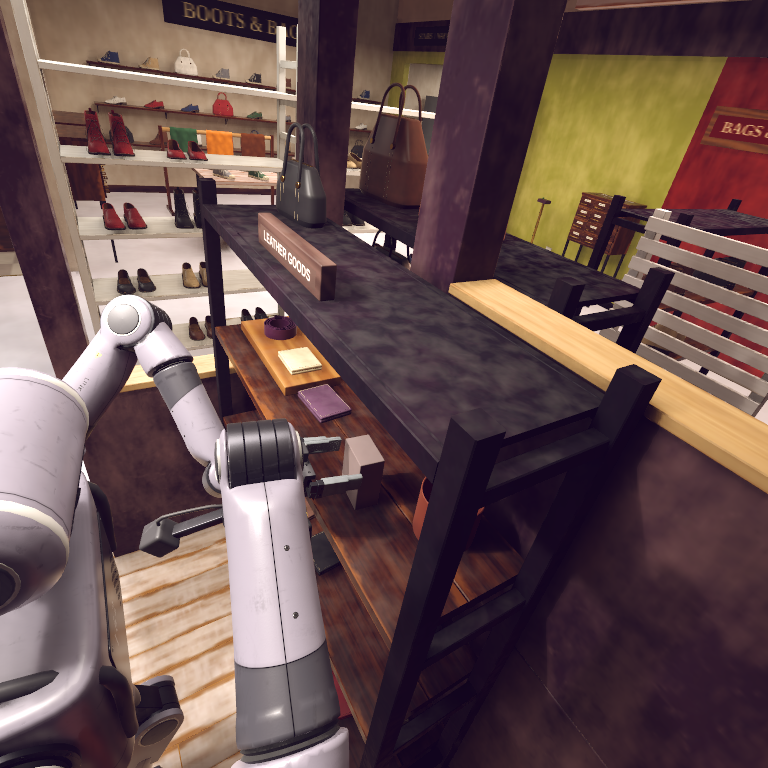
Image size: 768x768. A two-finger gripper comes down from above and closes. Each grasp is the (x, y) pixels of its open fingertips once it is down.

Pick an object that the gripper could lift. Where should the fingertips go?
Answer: [[430, 437], [512, 455]]

